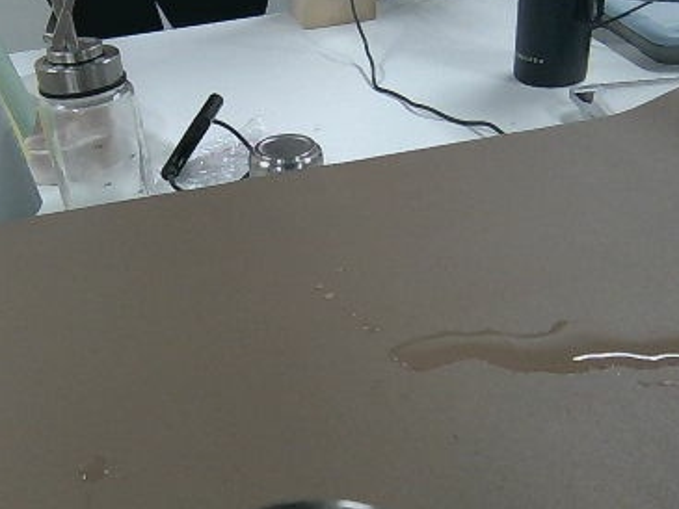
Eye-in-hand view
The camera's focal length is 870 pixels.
which of the spot at x=188, y=489 and the spot at x=296, y=370 does the camera see from farther away
Answer in a sentence.

For the spot at x=188, y=489 versus the spot at x=296, y=370, the deeper object is the spot at x=296, y=370.

which of the spot at x=289, y=420 and the spot at x=315, y=132 does the camera see from farther away
Answer in a sentence.

For the spot at x=289, y=420 versus the spot at x=315, y=132, the deeper object is the spot at x=315, y=132.

which of the spot at x=545, y=231 and the spot at x=573, y=482 does the camera see from farther away
Answer in a sentence.

For the spot at x=545, y=231 versus the spot at x=573, y=482, the deeper object is the spot at x=545, y=231.

